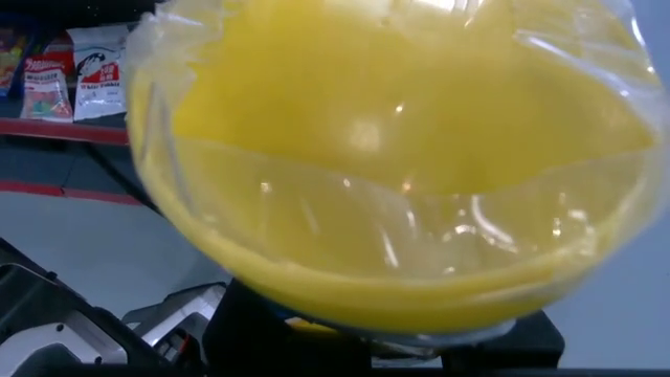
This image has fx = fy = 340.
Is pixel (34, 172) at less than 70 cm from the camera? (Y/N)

N

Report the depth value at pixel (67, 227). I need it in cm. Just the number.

121.1

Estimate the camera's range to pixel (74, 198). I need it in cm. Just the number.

123.5

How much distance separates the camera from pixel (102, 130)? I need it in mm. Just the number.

793

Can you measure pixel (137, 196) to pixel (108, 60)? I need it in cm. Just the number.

51.6

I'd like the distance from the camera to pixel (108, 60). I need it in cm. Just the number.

79.1

